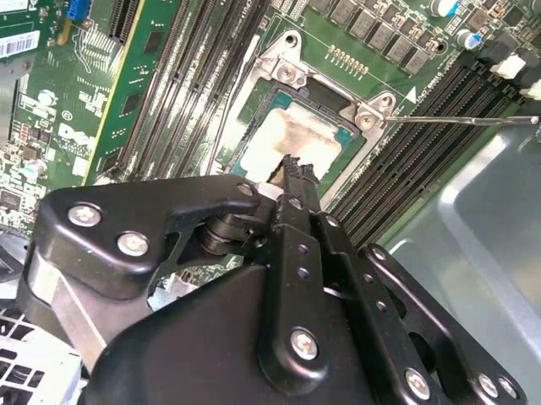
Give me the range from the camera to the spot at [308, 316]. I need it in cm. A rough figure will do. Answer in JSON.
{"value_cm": 7}
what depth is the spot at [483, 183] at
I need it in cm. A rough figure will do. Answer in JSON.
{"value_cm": 18}
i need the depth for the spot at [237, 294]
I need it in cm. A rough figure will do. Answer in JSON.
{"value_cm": 7}
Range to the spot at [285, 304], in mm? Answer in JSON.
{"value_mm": 69}
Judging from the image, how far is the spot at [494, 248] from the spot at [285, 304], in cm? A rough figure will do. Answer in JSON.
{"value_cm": 13}
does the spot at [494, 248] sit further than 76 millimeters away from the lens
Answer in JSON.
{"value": true}
